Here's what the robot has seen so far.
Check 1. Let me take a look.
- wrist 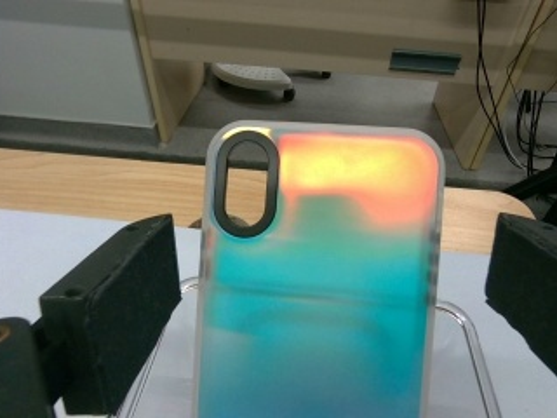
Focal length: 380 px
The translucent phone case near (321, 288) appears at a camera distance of 12 centimetres.
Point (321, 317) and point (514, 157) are 155 centimetres apart.
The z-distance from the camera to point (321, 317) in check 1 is 12 centimetres.
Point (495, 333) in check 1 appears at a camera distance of 19 centimetres.
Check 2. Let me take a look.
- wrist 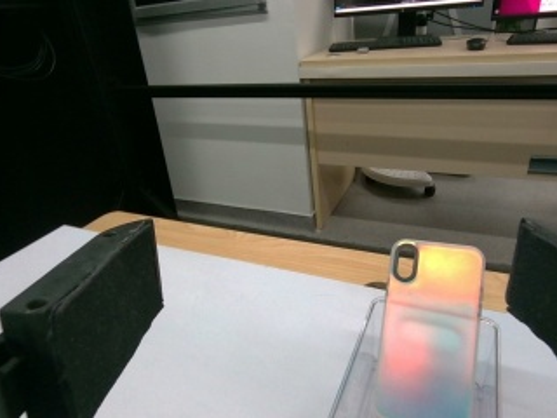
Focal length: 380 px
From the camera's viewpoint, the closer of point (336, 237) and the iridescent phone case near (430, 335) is the iridescent phone case near (430, 335).
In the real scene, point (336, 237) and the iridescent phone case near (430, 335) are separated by 142 centimetres, point to point.
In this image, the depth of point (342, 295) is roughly 44 centimetres.
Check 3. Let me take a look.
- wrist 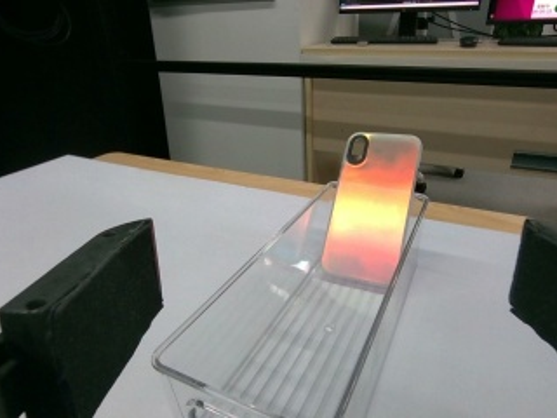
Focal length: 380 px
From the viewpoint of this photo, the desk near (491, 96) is 125 centimetres away.
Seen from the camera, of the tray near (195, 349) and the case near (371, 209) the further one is the case.
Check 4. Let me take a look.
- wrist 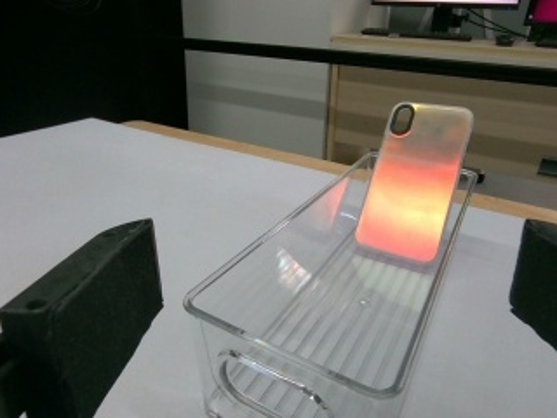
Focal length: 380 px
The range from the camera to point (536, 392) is 20 centimetres.
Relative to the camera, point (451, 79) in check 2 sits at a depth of 118 centimetres.
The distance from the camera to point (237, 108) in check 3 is 174 centimetres.
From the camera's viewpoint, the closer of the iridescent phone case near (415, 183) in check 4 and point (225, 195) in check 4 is the iridescent phone case near (415, 183) in check 4.
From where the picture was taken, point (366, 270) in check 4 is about 31 centimetres away.
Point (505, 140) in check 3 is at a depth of 128 centimetres.
